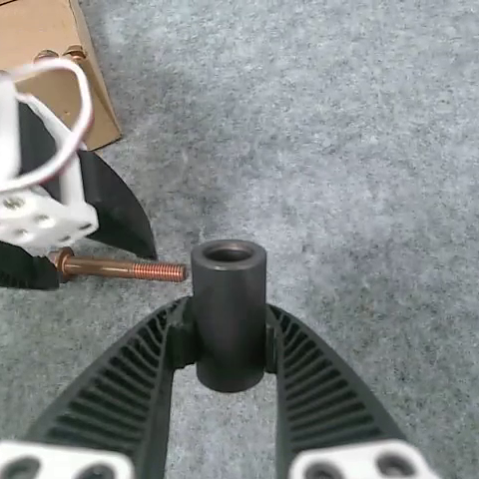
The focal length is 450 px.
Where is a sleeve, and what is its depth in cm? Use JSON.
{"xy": [230, 293], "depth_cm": 11.6}
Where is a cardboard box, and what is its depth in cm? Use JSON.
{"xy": [37, 30], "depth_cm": 35.1}
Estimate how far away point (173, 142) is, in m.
0.29
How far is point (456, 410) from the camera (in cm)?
20.7
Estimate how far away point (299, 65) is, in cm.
30.9
